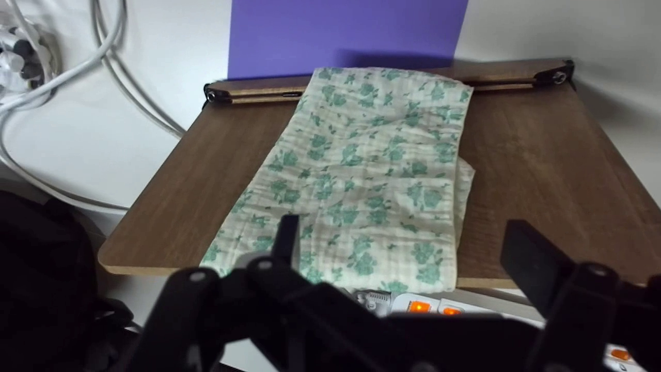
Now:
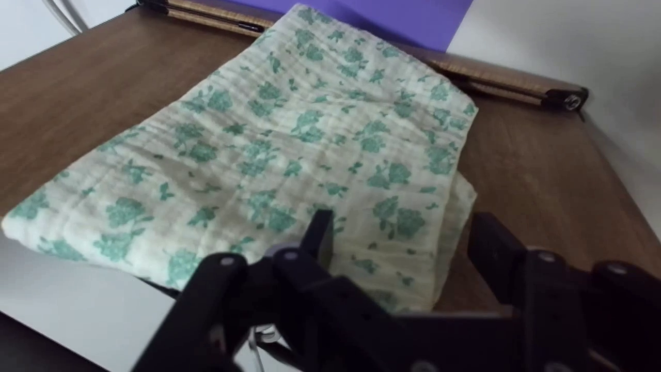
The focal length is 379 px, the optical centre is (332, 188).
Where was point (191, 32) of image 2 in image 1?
[251, 110]
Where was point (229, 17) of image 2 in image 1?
[275, 92]
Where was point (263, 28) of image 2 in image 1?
[300, 93]
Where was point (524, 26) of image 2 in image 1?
[506, 25]
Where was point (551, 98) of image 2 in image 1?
[540, 80]
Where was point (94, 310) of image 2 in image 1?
hidden
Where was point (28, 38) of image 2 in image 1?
[134, 139]
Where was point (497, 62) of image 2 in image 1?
[491, 60]
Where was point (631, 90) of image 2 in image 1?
[615, 51]
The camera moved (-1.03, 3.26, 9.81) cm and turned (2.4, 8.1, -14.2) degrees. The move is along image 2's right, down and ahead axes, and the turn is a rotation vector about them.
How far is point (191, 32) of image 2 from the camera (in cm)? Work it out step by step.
Same point in image 1: (251, 110)
Lens distortion: small
Corrected for the turn = (251, 110) rotated by (-2.4, -8.1, 14.2) degrees = (215, 99)
Shift in y = 99 - 32 = 67 px
Pixels from centre = 99 - 188 = -89 px
Depth = (focal length * move down - pixels from centre * move ahead) / shift = (379 * 3.26 - (-89) * 9.81) / 67 = (1235.54 - (-873.09)) / 67 = 2108.63 / 67 = 31.5 cm
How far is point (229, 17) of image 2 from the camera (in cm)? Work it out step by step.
Same point in image 1: (275, 92)
Lens distortion: small
Corrected for the turn = (275, 92) rotated by (-2.4, -8.1, 14.2) degrees = (244, 88)
Shift in y = 88 - 17 = 71 px
Pixels from centre = 88 - 188 = -100 px
Depth = (focal length * move down - pixels from centre * move ahead) / shift = (379 * 3.26 - (-100) * 9.81) / 71 = (1235.54 - (-981)) / 71 = 2216.54 / 71 = 31.2 cm
